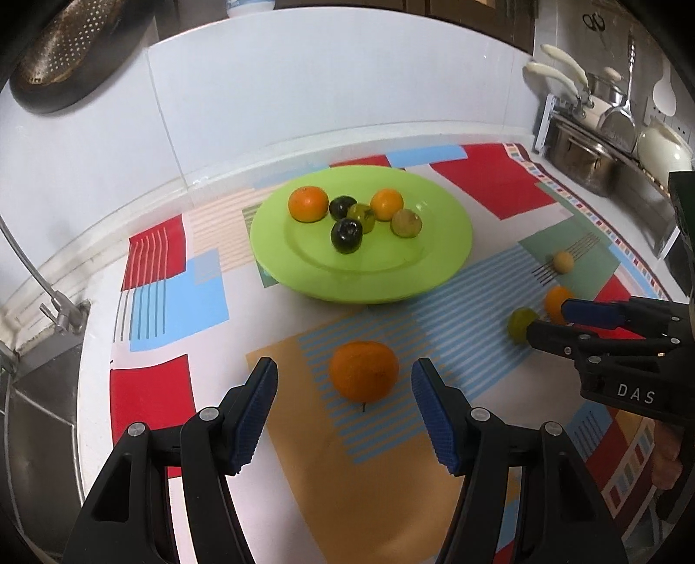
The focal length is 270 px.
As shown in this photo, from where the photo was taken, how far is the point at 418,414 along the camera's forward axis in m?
0.15

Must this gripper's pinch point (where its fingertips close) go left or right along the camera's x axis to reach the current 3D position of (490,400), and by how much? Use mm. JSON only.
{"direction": "right", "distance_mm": 100}

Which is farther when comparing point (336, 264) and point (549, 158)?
point (549, 158)

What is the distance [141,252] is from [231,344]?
0.637ft

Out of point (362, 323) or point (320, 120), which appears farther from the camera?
point (320, 120)

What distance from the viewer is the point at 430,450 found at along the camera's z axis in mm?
137

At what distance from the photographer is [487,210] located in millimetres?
286

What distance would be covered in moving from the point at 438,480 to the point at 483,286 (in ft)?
0.53

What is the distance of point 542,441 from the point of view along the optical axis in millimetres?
54

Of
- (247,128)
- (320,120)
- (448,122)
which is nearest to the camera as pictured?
(247,128)

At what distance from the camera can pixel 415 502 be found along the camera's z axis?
0.384 ft

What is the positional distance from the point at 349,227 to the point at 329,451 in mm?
172

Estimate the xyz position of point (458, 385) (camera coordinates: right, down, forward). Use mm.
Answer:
(77, 62, 162)

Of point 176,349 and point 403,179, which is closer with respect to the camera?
point 176,349

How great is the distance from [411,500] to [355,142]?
0.39 meters

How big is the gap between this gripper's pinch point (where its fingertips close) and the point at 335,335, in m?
0.06

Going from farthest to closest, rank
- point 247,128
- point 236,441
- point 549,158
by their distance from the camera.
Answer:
1. point 549,158
2. point 247,128
3. point 236,441

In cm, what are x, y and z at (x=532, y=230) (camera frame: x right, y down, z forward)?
(23.2, -7.9, 26.3)

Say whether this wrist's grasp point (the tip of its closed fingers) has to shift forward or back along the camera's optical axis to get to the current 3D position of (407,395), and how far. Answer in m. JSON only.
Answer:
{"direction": "forward", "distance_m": 0.031}

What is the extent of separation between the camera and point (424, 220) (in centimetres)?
26.1

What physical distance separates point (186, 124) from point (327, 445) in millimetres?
347

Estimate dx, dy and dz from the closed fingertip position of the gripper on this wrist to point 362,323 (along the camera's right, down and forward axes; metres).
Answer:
(0.014, -0.013, 0.066)

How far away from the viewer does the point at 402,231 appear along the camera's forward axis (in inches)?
9.30

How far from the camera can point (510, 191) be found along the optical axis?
318 mm

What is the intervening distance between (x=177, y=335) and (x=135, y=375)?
0.05 metres

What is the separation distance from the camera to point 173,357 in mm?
182

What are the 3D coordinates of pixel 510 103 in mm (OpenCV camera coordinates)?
(338, -388, 357)
